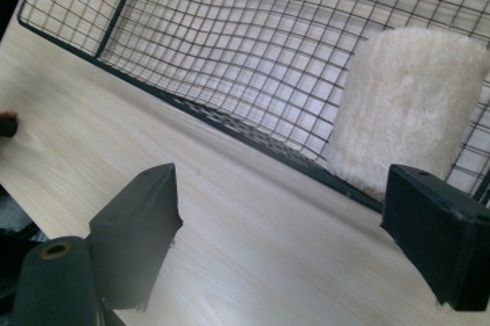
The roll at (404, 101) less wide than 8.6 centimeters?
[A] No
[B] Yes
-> [B] Yes
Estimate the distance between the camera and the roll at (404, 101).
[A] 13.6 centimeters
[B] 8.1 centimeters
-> [A] 13.6 centimeters
